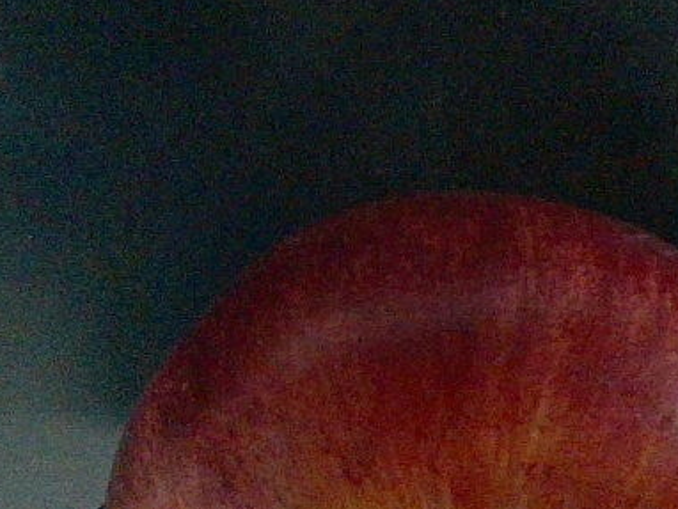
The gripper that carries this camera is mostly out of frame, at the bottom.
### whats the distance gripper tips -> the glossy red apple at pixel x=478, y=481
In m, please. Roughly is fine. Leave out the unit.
0.05

